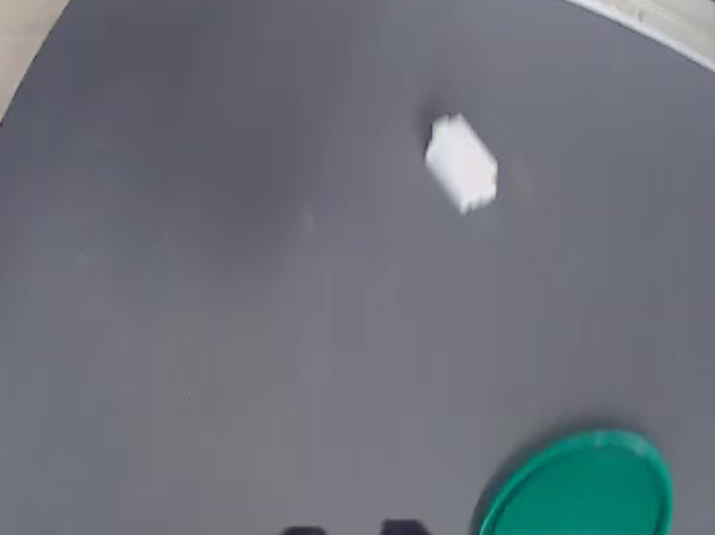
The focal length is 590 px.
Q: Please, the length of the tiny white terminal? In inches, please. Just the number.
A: 1.3
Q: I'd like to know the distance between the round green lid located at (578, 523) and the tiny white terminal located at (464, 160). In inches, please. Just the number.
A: 5.7
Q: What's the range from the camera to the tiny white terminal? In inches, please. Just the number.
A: 7.7
